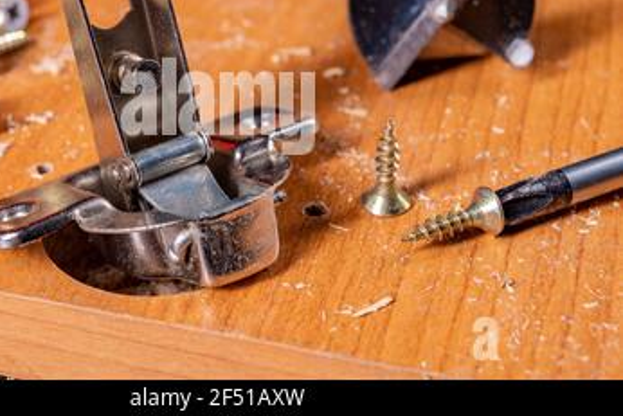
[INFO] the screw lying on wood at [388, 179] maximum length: 1.6 cm
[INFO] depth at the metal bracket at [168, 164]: 33.0 cm
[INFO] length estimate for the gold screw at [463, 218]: 1.7 cm
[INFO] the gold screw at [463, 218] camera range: 32.6 cm
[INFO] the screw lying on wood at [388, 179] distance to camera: 33.6 cm
